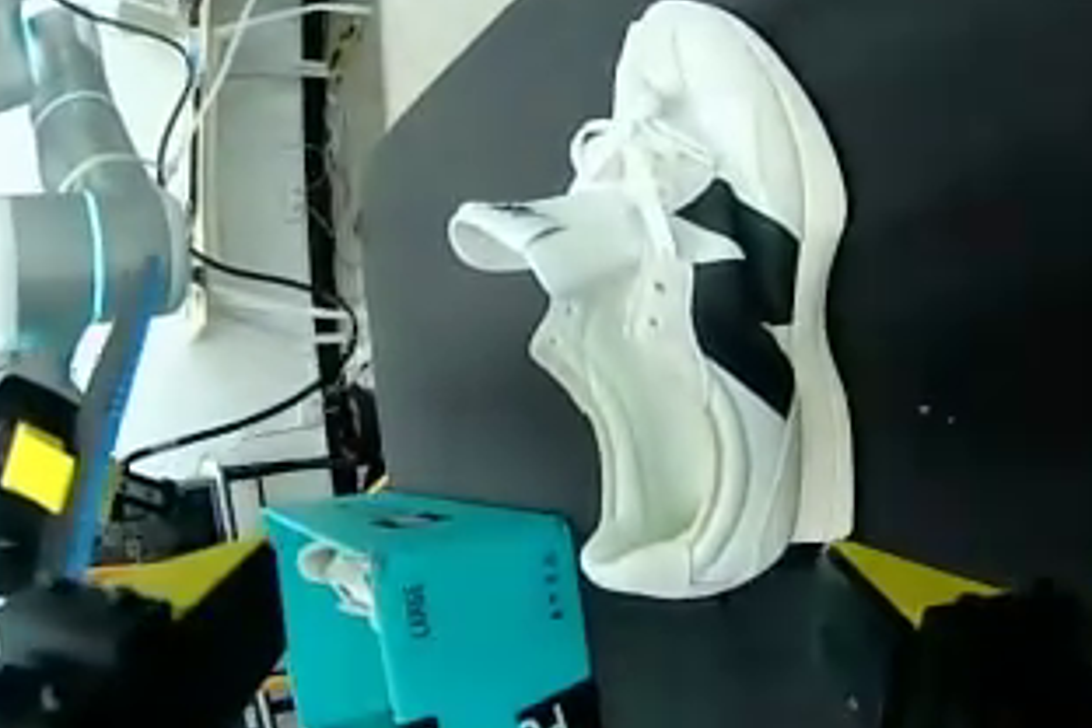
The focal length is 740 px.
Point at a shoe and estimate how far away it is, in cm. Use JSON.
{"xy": [680, 260], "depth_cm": 29.2}
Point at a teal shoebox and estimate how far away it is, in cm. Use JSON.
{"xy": [439, 659], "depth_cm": 44.7}
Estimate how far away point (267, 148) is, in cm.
339.0
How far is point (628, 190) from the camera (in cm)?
30.3
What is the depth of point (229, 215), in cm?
323.8
